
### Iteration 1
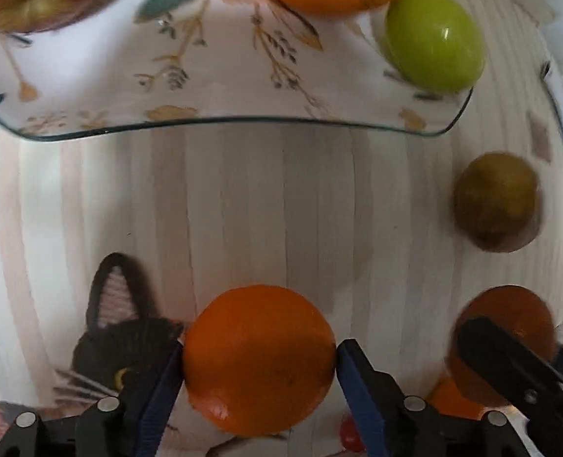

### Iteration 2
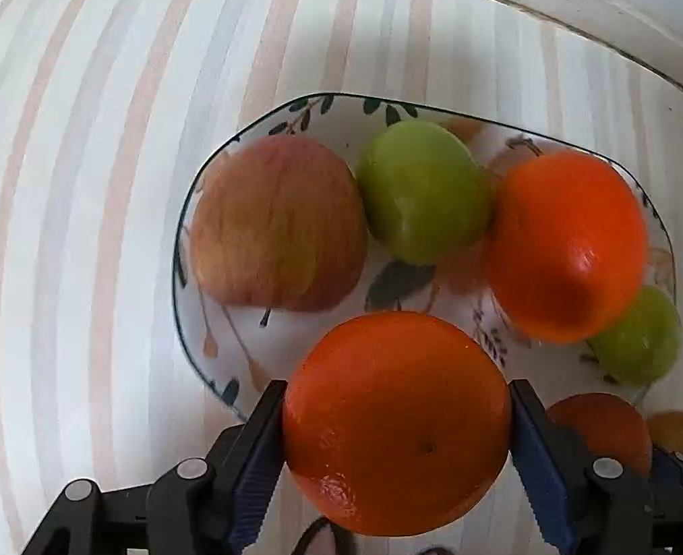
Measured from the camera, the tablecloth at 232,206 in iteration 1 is 133 millimetres away.
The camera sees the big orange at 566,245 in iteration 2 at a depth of 136 millimetres.
